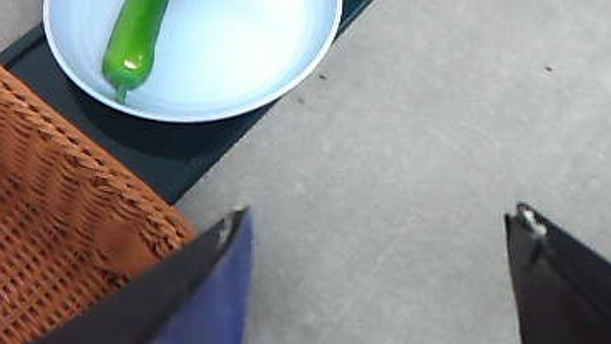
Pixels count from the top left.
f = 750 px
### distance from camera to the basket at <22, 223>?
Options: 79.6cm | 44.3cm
44.3cm

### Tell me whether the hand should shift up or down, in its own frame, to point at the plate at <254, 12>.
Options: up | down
down

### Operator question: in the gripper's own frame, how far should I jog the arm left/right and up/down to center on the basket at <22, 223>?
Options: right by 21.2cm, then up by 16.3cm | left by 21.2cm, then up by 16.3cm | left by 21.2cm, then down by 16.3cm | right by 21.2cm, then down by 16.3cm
left by 21.2cm, then down by 16.3cm

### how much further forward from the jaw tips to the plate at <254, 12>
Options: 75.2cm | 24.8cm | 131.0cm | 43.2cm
43.2cm

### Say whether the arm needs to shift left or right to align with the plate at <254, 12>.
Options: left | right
left

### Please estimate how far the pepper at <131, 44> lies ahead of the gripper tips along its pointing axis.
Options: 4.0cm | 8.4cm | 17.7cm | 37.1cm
37.1cm

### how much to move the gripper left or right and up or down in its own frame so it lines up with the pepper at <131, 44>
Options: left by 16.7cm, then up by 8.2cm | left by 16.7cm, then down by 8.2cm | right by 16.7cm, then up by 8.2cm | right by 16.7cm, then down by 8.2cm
left by 16.7cm, then down by 8.2cm

